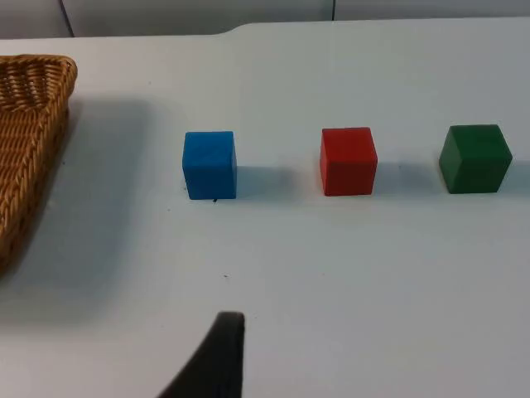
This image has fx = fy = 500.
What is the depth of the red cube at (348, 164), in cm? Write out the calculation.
True size ≈ 6.9 cm
Edges: (347, 127), (350, 194)
Apparent size = √((350 - 347)² + (194 - 127)²) = 67 px
Depth = focal length × true size / apparent size = 500 × 6.9 / 67 = 51.5 cm
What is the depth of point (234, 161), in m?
0.524
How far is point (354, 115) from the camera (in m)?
0.608
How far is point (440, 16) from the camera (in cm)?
79.3
